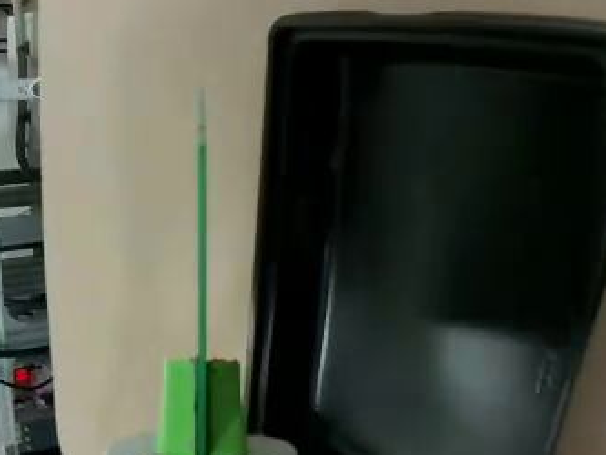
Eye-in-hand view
1. At what distance from the camera does the tray at (448, 295) appear in cm?
22.7 cm.
2. At what distance from the camera does pixel (108, 177) appear in cm?
42.9 cm.
3. At what distance from the camera does pixel (359, 417) appear in cm?
26.8 cm.
4. At what distance from the camera does pixel (393, 121) appear in cm?
23.7 cm.
5. At what distance from the camera does pixel (273, 313) appear in cm?
26.3 cm.
6. At what distance from the camera does pixel (377, 133) appear in cm?
24.4 cm.
7. Less than 90 cm from the camera: is that where pixel (53, 42) is? True or false?
True.
8. Camera distance of pixel (388, 190) in cm?
24.4 cm.
